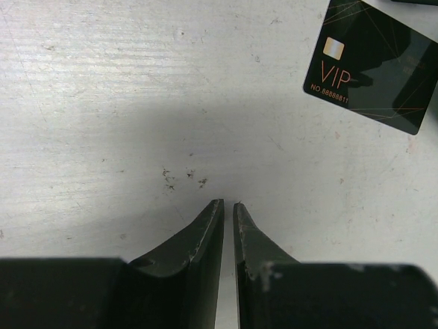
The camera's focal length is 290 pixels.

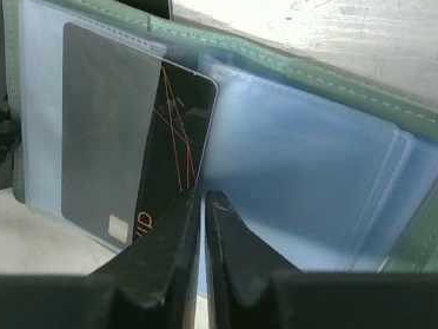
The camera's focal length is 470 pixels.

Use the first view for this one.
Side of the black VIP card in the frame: right.
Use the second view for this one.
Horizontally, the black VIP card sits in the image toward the left.
